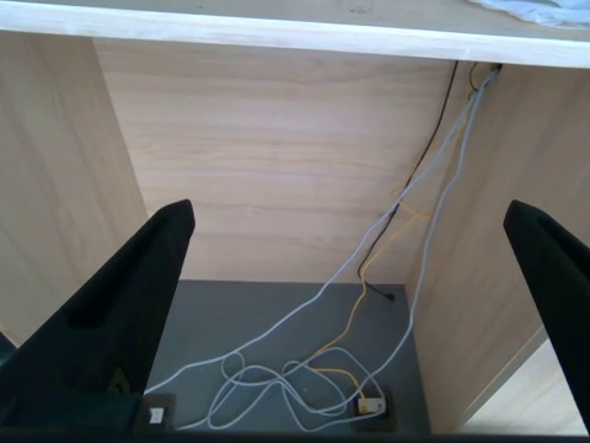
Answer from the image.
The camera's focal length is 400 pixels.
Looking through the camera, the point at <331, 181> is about 104.9 cm away.
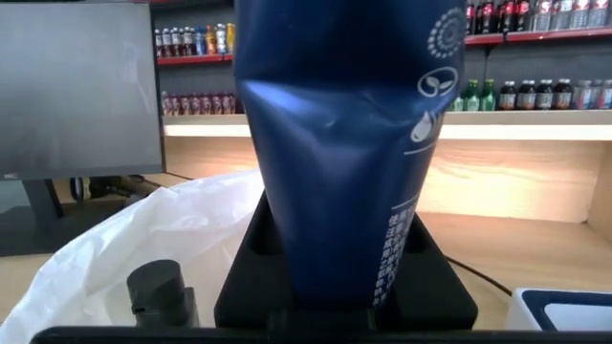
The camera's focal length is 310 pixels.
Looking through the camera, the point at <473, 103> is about 172.3 cm away.
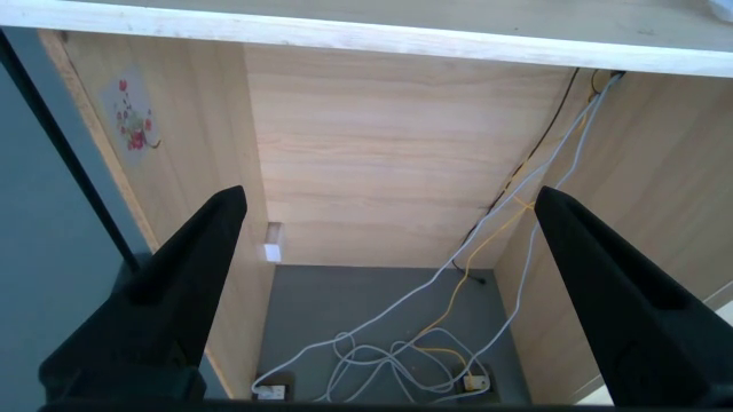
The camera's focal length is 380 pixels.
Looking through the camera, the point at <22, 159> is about 37.3 cm away.
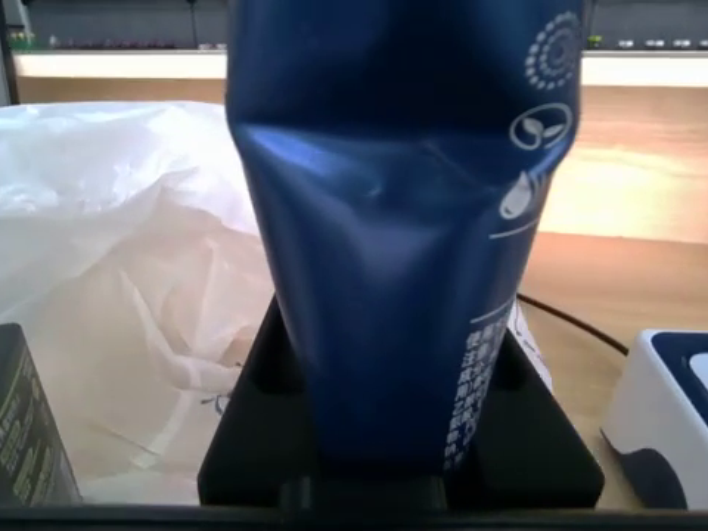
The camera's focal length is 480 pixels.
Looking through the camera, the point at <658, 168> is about 48.5 cm away.
